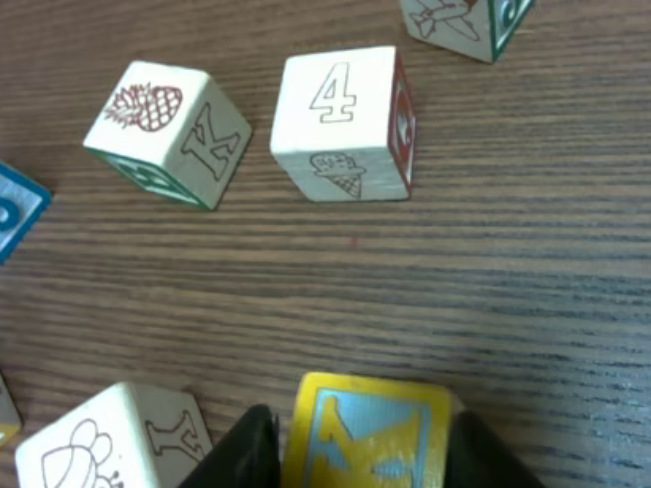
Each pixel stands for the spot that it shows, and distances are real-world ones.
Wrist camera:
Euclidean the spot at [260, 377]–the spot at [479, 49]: 11.3cm
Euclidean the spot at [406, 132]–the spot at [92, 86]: 13.7cm
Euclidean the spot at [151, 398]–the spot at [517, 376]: 8.6cm
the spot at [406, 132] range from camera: 13.9cm
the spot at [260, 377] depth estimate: 14.0cm
